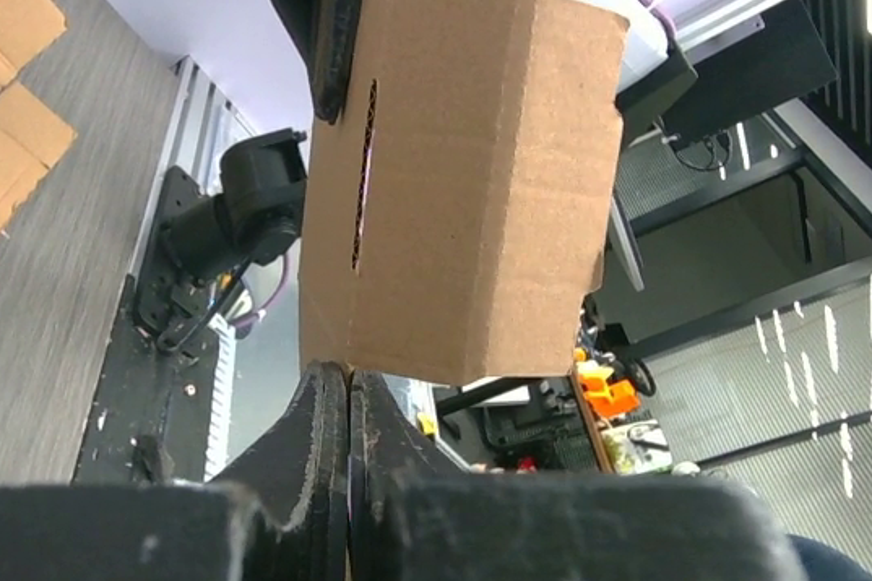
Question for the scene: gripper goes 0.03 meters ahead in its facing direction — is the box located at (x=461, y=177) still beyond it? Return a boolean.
false
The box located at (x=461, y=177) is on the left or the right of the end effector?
right
